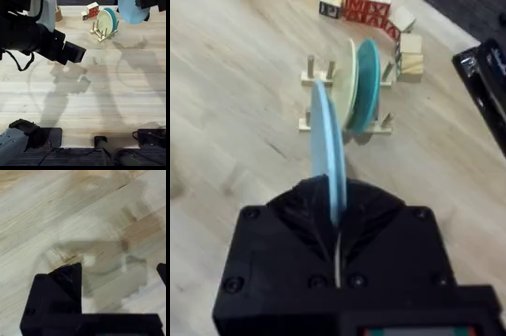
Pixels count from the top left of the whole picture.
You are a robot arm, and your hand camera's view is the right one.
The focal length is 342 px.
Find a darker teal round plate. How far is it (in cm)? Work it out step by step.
Location: (371, 72)
Opposite edges: (359, 134), (373, 40)
Size in the image = √((373 − 359)² + (134 − 40)²) = 95 px
True size ≈ 10.5 cm
Distance = focal length × true size ÷ size in the image = 342 × 10.5 ÷ 95 = 37.8 cm
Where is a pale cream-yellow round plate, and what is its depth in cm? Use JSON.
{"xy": [353, 82], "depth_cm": 37.3}
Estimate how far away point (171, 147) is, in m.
0.454
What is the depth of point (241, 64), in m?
0.480
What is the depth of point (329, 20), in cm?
50.2
